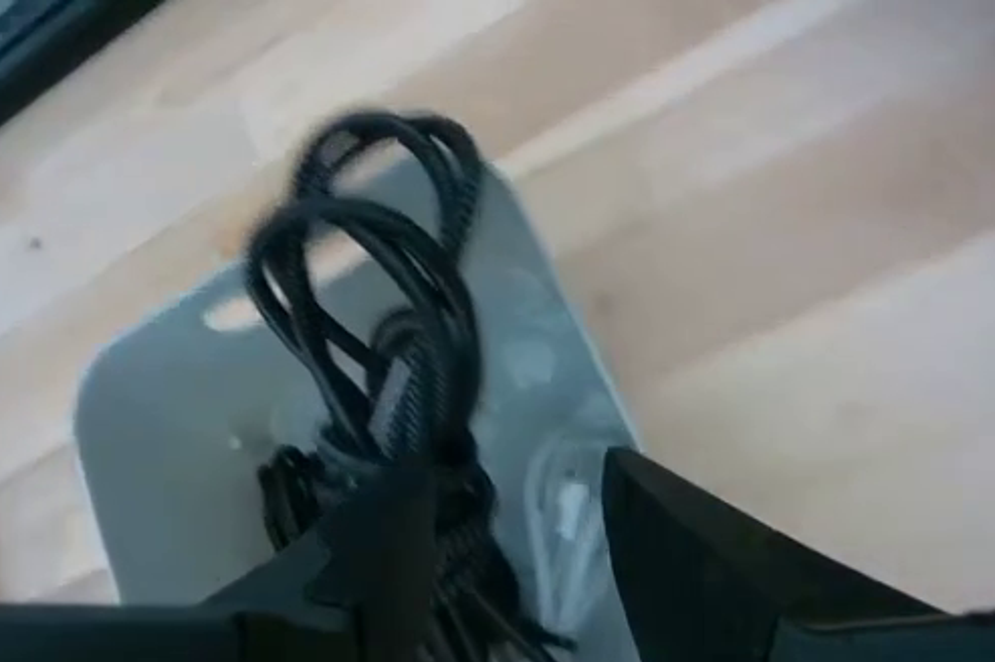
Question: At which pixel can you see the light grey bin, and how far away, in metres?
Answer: (144, 406), 0.20 m

